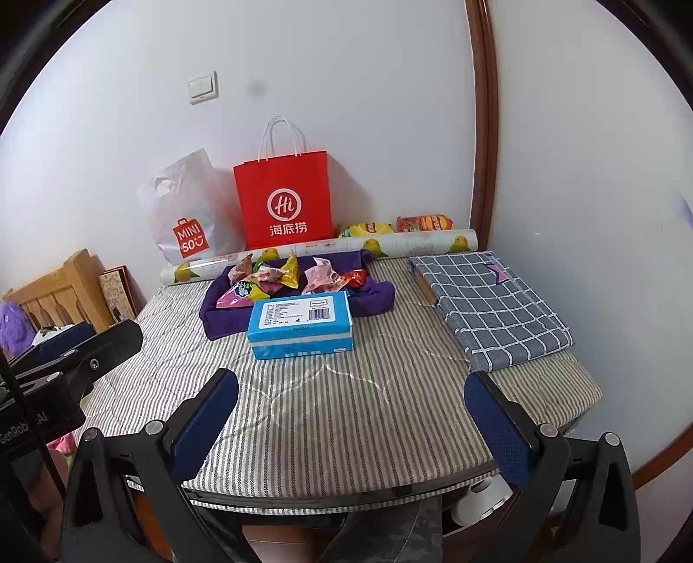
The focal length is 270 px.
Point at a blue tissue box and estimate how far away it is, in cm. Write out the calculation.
Location: (299, 325)
Edges: (247, 331), (351, 320)
Size in the image = √((351 − 247)² + (331 − 320)²) = 105 px
Real size ≈ 15.4 cm
Distance = focal length × real size ÷ size in the image = 270 × 15.4 ÷ 105 = 39.6 cm
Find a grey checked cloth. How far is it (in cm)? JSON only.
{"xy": [503, 325], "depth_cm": 40.2}
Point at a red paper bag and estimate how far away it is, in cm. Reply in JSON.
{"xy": [282, 192], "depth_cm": 59.2}
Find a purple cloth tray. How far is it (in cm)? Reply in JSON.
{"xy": [374, 298], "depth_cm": 46.3}
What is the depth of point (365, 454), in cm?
26.4
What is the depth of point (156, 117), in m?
0.483
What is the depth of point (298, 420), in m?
0.305
